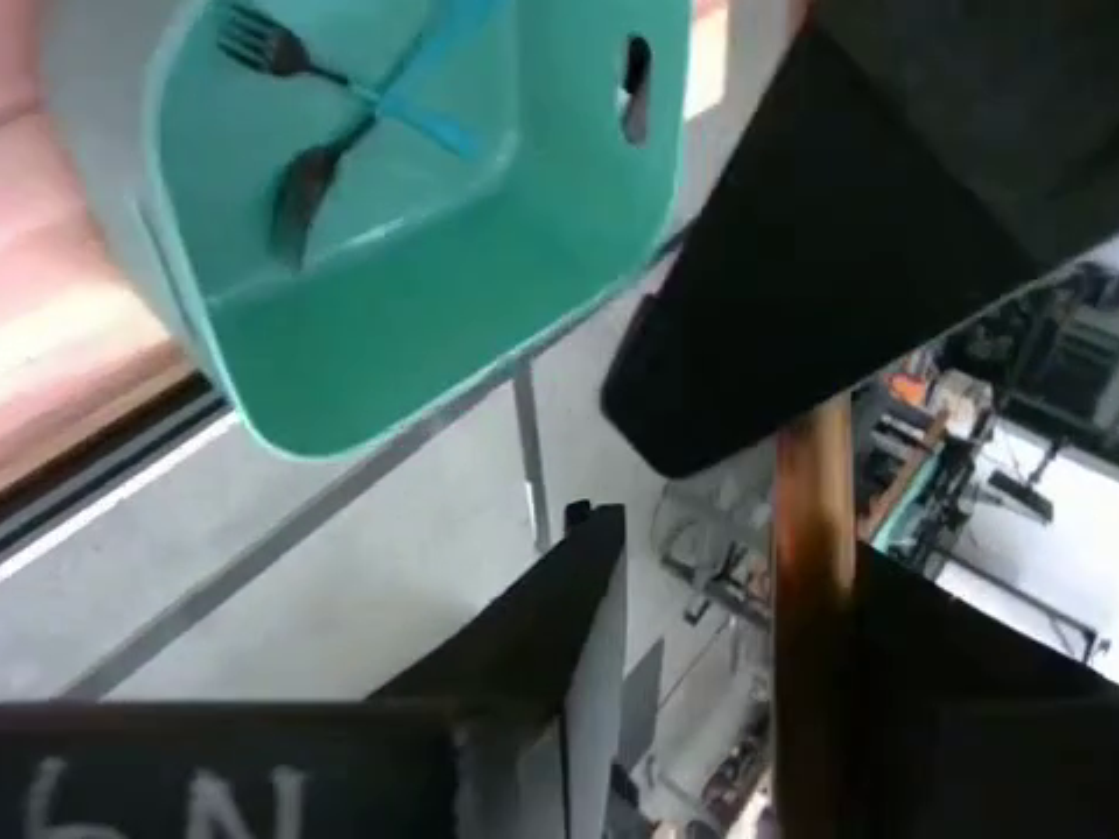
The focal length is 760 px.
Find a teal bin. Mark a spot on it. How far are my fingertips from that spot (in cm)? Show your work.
Where the fingertips would meet: at (715, 542), depth ≈ 10.9 cm
Teal bin: at (476, 243), depth ≈ 44.4 cm
Ahead = object depth − fingertip depth = 44.4 − 10.9 = 33.5 cm
Right of the fingertips ≈ -10.7 cm
Down from the fingertips ≈ -11.8 cm
Straight-line distance = √(ahead² + right² + down²) = √(33.5² + (-10.7)² + (-11.8)²) = 37.1 cm
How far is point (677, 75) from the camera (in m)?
0.406
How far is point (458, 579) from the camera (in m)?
2.325
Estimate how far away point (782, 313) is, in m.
0.066
